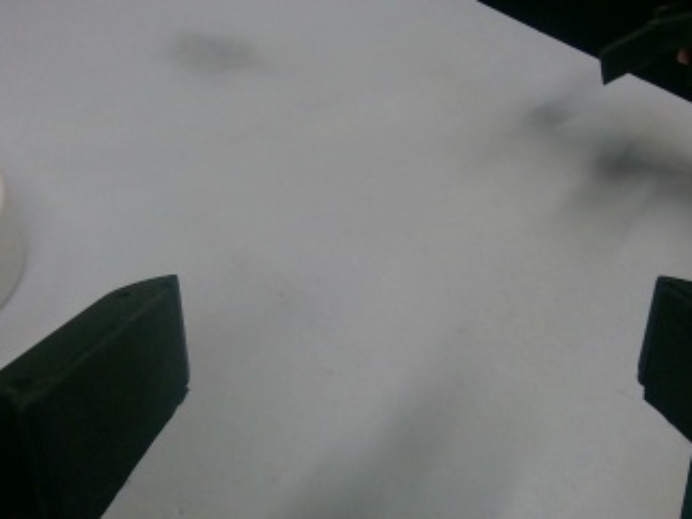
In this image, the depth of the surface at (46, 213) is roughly 19.9 cm.
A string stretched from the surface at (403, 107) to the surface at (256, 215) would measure 16.0 cm.
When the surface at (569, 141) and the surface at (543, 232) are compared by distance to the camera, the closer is the surface at (543, 232).
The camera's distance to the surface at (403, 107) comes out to 33.0 cm.
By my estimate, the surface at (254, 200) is 23.2 cm from the camera.
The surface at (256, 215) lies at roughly 22.5 cm from the camera.
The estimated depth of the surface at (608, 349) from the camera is 21.4 cm.
